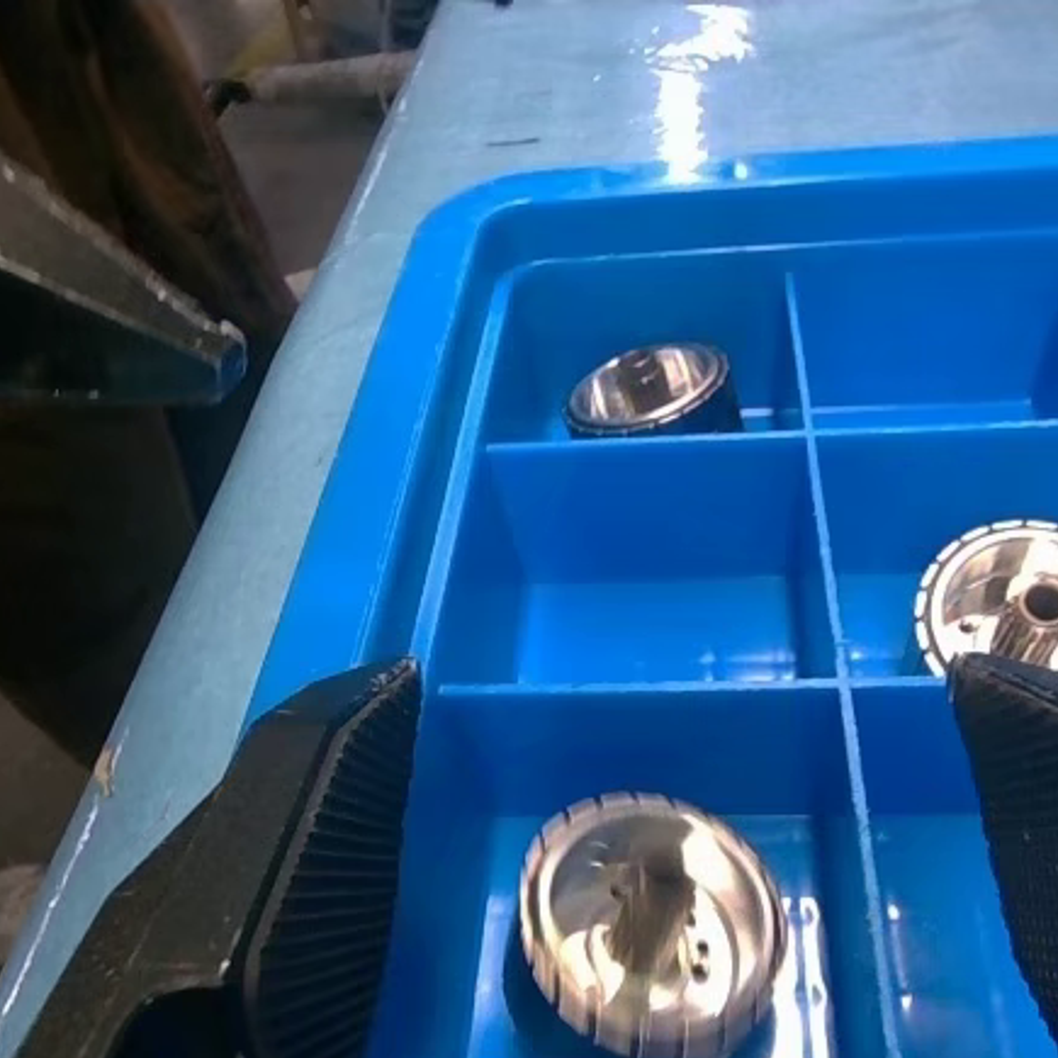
[request] Is the roller more than 8 cm in width?
[reply] no
